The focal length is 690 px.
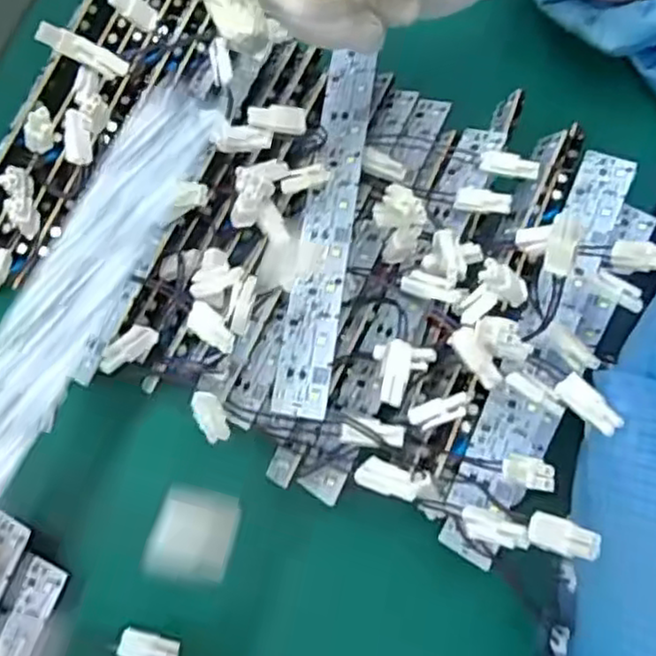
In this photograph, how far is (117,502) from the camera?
0.341 metres

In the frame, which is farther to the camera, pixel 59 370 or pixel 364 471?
pixel 364 471

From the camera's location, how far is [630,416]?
27.0 cm

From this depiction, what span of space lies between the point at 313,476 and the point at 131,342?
107 mm

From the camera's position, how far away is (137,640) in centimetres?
32.0

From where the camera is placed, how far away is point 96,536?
0.333 m

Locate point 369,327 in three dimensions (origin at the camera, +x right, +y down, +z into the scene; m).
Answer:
(0.019, -0.002, 0.344)

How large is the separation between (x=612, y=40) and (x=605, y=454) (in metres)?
0.210

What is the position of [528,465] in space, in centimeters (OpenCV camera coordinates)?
(7.0, 4.7, 26.9)

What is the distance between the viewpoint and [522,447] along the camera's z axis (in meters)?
0.329

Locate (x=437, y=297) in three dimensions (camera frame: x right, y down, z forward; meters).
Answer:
(0.046, -0.015, 0.311)

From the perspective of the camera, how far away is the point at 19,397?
7.73 inches

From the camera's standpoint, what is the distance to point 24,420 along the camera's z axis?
7.81 inches

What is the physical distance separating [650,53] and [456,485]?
0.813 ft

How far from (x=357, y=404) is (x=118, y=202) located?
166mm

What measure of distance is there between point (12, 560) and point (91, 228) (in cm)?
18.0

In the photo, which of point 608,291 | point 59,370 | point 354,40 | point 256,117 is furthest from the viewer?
point 608,291

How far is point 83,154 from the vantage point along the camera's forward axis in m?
0.299

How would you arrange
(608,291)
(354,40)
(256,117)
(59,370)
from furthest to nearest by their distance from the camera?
(608,291), (256,117), (354,40), (59,370)

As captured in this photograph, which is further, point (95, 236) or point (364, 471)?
point (364, 471)

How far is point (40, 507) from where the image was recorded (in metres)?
0.327

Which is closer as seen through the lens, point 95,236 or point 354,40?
point 95,236

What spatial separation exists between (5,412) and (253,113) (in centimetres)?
16.2
